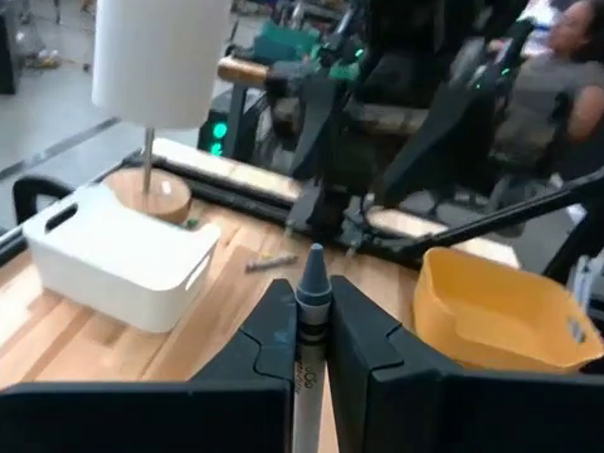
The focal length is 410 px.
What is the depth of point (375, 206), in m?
0.809
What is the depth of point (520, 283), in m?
0.574
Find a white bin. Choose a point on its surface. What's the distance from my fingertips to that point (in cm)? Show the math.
Where the fingertips would meet: pixel (303, 301), depth: about 11.0 cm
White bin: pixel (110, 246), depth: about 55.9 cm
Ahead = object depth - fingertip depth = 55.9 - 11.0 = 44.9 cm
Right of the fingertips: about -22.4 cm
Down from the fingertips: about 0.3 cm
Straight-line distance = sqrt(ahead^2 + right^2 + down^2) = sqrt(44.9^2 + (-22.4)^2 + 0.3^2) = 50.2 cm
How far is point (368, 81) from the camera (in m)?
0.257
